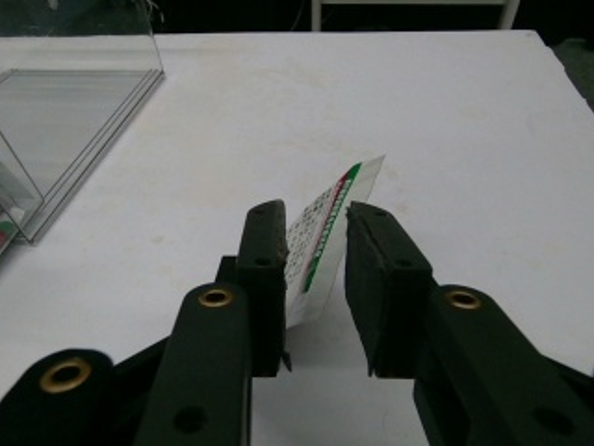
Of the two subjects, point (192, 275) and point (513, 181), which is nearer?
point (192, 275)

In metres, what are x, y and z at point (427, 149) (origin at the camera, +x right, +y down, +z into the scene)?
(0.078, -0.044, 0.245)

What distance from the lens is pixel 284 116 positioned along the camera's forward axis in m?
0.277

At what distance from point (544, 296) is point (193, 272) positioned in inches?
6.06

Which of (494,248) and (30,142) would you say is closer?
(494,248)

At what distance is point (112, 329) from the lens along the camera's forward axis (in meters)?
0.168

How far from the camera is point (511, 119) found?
10.41 inches

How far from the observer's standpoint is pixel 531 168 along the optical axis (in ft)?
0.756

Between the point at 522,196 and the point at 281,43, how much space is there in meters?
0.246

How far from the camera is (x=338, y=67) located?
1.062 ft

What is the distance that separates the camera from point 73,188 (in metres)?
0.226

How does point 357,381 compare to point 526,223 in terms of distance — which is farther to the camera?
point 526,223

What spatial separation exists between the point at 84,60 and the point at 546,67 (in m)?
0.332

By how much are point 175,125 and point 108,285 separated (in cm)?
13.2

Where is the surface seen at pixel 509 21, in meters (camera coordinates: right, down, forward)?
(0.811, -0.770, 1.558)

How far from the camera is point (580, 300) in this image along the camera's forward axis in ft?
0.563

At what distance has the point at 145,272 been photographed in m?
0.188

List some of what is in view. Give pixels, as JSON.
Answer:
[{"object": "flat packet", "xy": [327, 231]}]
